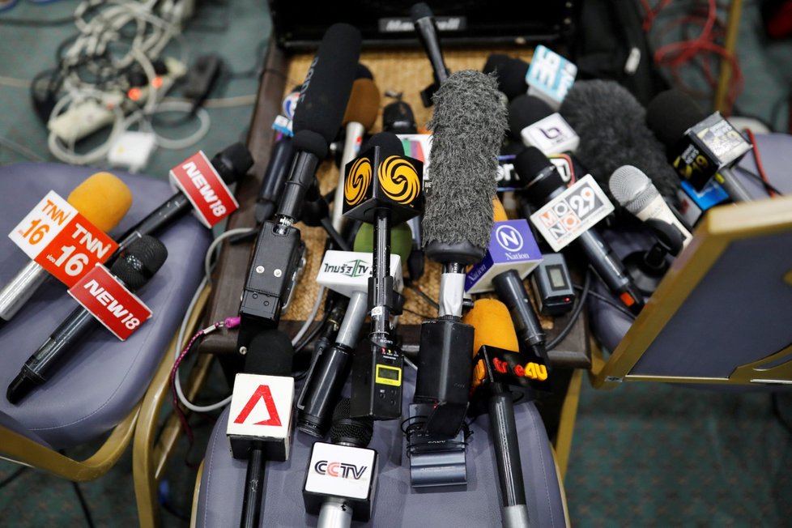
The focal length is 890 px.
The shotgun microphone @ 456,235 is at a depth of 31.6 inches.
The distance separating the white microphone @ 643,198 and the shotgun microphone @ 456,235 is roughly 9.6 inches.
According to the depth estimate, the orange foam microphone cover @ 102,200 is 37.2 inches from the camera.
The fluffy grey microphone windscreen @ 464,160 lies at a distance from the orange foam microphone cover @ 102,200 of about 15.5 inches.
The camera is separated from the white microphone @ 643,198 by 36.6 inches.
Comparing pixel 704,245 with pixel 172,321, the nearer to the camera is pixel 704,245.
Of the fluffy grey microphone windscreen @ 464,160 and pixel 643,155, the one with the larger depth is pixel 643,155.
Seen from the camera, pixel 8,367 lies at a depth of 35.1 inches.
